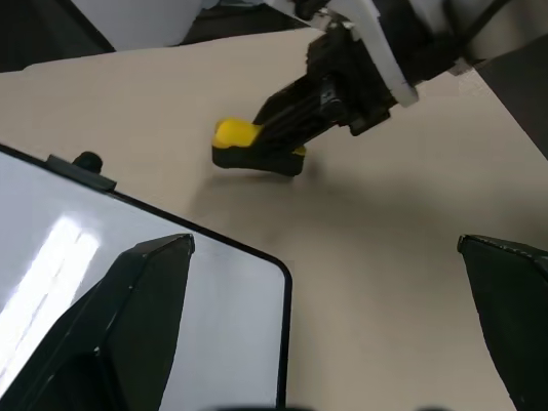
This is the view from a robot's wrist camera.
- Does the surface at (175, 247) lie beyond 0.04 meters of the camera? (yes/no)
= yes
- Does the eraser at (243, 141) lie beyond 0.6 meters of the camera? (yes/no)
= no
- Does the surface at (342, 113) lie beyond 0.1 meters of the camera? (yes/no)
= yes
